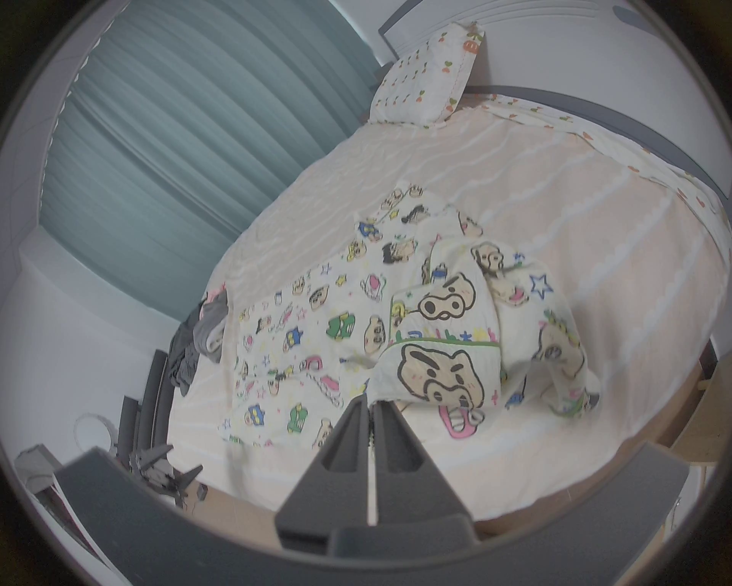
Let me know the depth of the surface at (298, 411).
=> 245 millimeters.
Looking at this photo, would you say the surface at (530, 276) is nearer to the camera than the surface at (315, 393)? (Y/N)
=> Y
Check whether the surface at (518, 280) lies at a greater depth than the surface at (248, 288). (Y/N)
=> N
how far is the surface at (518, 280) from the surface at (248, 288) in real life
=> Estimated: 699 millimeters.
